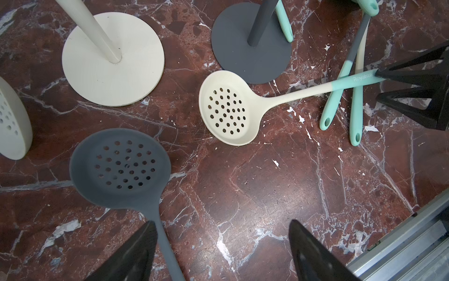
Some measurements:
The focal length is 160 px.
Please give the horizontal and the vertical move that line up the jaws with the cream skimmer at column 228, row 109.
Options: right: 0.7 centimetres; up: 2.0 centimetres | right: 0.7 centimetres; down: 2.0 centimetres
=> right: 0.7 centimetres; up: 2.0 centimetres
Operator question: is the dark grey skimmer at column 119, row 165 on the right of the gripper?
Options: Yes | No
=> No
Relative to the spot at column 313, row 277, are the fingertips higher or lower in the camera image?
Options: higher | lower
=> higher
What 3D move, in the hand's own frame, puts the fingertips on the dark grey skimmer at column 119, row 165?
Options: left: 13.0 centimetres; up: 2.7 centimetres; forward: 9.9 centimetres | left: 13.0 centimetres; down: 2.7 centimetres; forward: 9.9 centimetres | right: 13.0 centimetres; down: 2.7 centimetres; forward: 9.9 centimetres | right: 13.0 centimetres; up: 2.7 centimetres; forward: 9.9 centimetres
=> left: 13.0 centimetres; down: 2.7 centimetres; forward: 9.9 centimetres
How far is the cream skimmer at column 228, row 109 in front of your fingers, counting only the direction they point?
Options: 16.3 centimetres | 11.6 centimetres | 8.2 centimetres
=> 16.3 centimetres
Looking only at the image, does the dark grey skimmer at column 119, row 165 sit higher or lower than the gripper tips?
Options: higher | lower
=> higher
